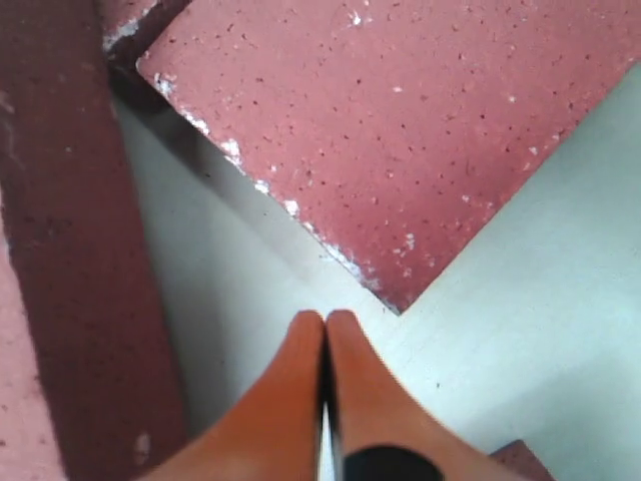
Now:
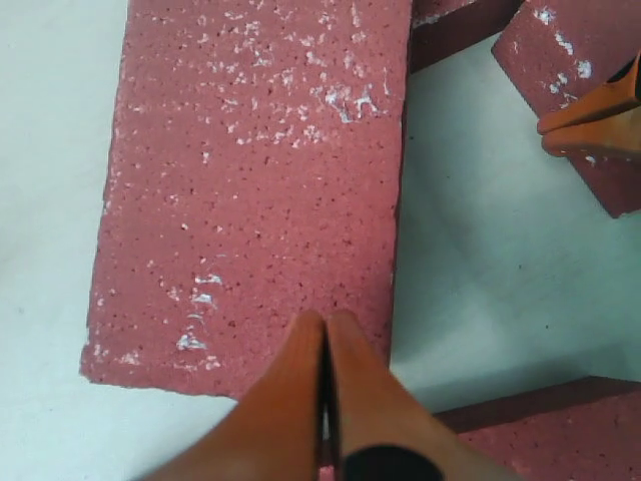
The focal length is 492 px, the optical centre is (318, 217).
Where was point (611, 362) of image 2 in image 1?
[546, 417]
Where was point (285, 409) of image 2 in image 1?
on the gripper
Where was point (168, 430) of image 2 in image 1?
out of view
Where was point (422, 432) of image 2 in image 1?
on the gripper
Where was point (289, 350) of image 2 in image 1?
on the gripper
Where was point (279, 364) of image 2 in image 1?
on the gripper
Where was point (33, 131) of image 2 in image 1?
out of view
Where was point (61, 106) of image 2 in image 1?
out of view
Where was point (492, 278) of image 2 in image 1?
hidden
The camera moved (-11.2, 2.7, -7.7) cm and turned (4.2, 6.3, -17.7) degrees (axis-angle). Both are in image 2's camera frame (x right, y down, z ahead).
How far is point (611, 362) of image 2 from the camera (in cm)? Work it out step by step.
Match in image 1: (546, 417)
Lens distortion: small
With the camera's turn undone = (546, 417) rotated by (-4.2, -6.3, 17.7) degrees = (415, 504)
Disparity in x = 415 − 611 = -196 px
Pixels from centre = 415 − 318 = 97 px
Depth = (focal length × move right − pixels from centre × move ahead) ÷ disparity = (492 × (-11.2) − 97 × (-7.7)) ÷ (-196) = (-5510.4 − (-746.9)) ÷ (-196) = -4763.5 ÷ (-196) = 24.3 cm
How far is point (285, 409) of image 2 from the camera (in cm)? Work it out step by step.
Match in image 1: it moves with the camera, so can't triangulate
Estimated depth ≈ 7.5 cm
